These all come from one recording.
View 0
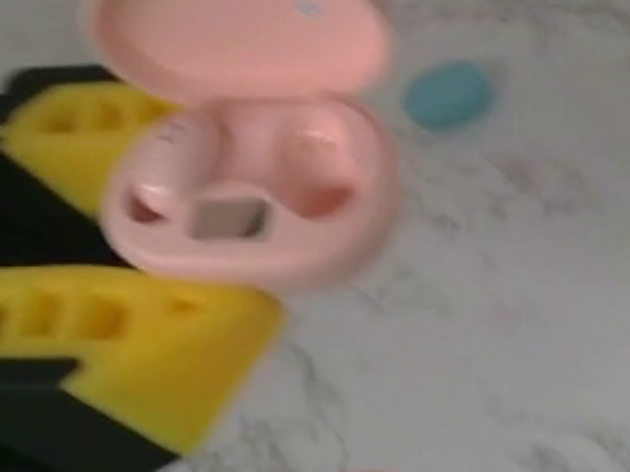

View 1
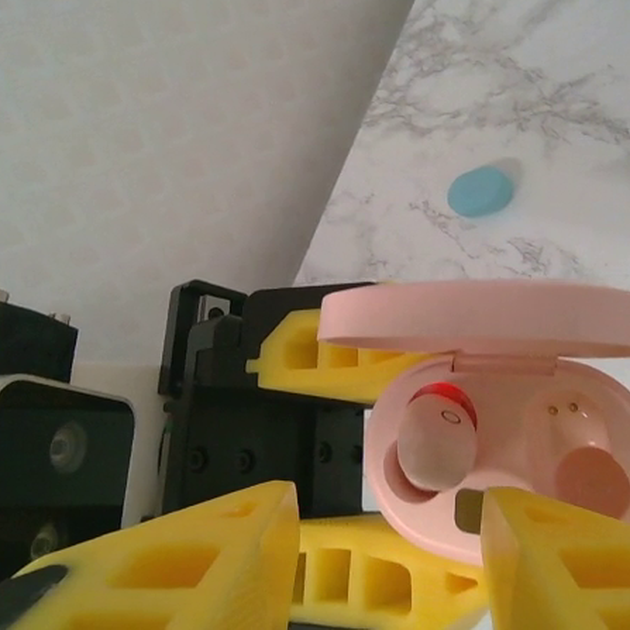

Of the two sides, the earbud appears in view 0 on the left.
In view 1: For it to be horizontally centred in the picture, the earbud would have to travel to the left.
